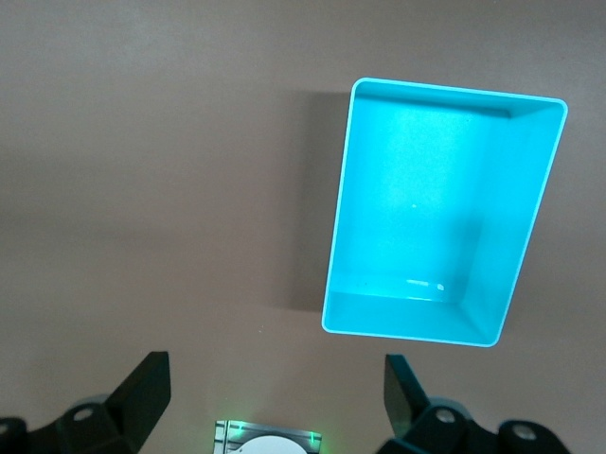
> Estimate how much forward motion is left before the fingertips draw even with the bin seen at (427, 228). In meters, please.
0.388
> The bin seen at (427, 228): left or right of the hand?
right
